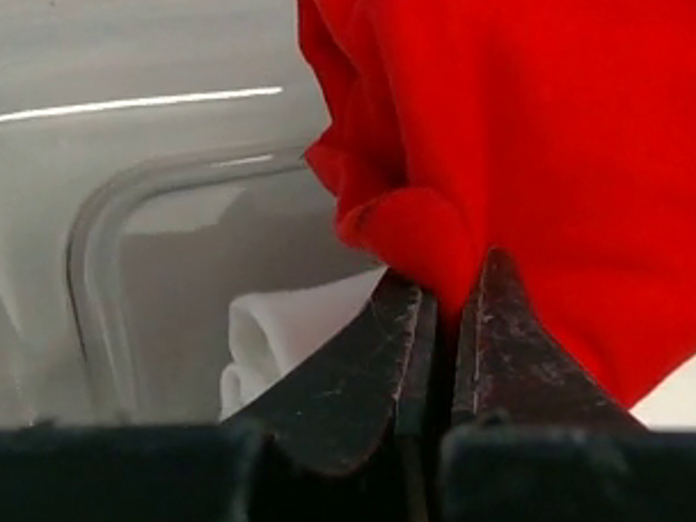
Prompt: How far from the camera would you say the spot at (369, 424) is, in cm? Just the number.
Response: 7.9

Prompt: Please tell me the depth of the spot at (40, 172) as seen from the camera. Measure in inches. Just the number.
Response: 9.4

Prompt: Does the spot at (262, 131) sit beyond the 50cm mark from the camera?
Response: No.

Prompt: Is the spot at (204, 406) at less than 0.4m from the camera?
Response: Yes.

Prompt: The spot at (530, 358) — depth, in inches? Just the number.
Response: 3.7

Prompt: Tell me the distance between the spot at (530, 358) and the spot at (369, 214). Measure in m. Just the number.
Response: 0.039

